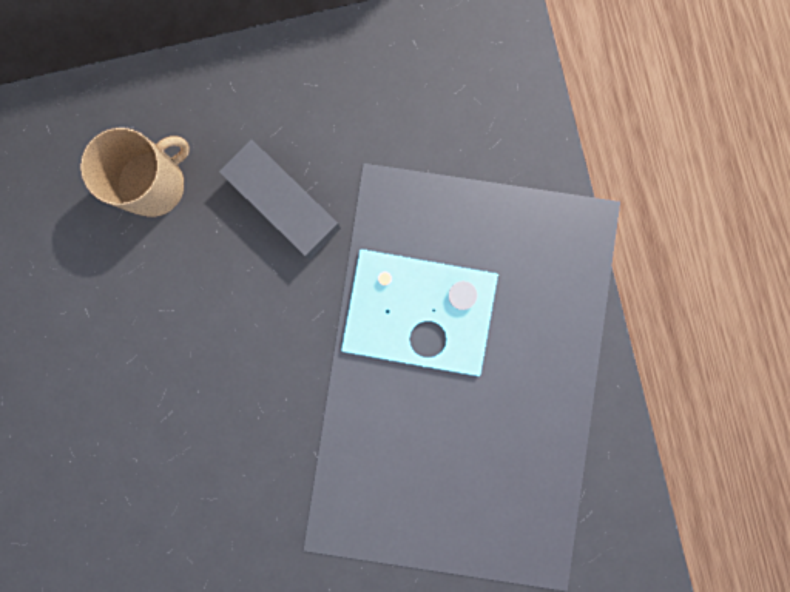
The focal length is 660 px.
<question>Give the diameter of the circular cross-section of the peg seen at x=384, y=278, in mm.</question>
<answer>approx. 15 mm</answer>
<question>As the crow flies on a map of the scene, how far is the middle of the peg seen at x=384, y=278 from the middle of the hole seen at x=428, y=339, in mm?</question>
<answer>approx. 90 mm</answer>
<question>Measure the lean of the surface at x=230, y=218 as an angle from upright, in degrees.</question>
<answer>approx. 90 degrees</answer>
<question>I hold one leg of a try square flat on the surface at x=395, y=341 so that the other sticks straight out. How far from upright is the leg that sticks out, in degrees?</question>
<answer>approx. 0 degrees</answer>
